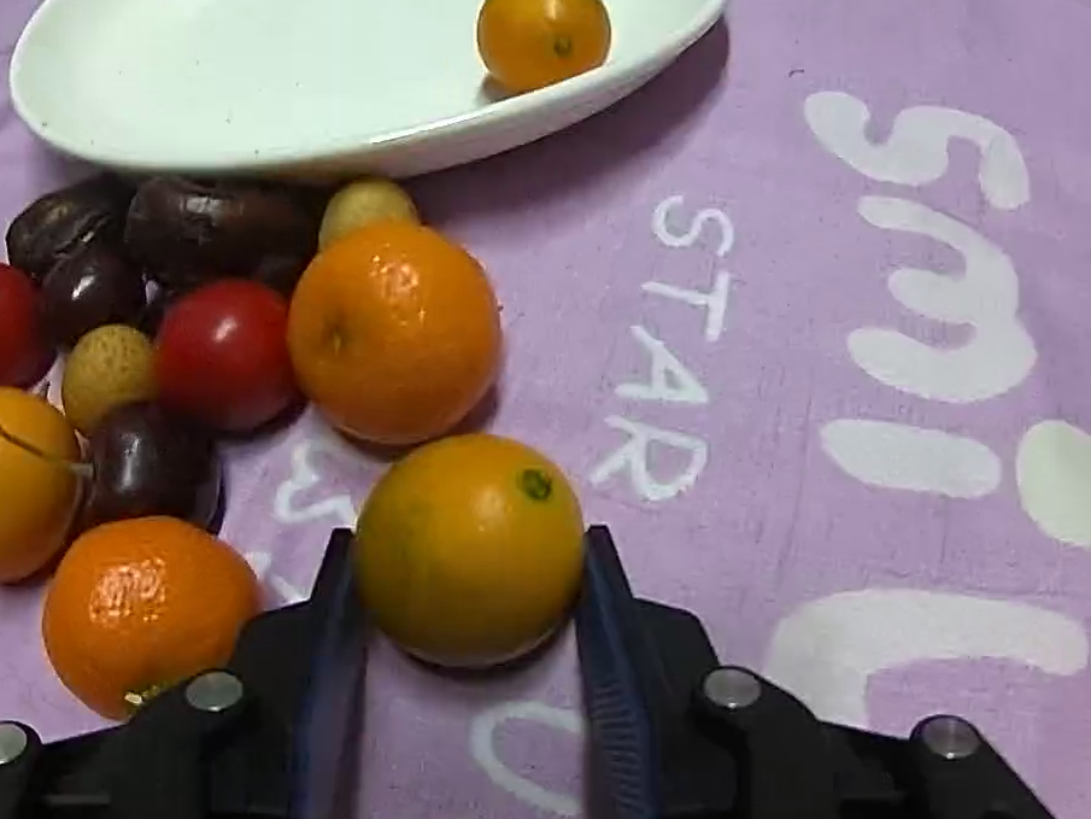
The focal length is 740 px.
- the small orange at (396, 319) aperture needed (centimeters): 4
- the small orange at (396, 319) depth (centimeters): 12
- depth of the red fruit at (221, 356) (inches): 5
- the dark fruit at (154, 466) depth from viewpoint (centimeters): 12
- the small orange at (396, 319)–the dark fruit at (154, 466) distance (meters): 0.05
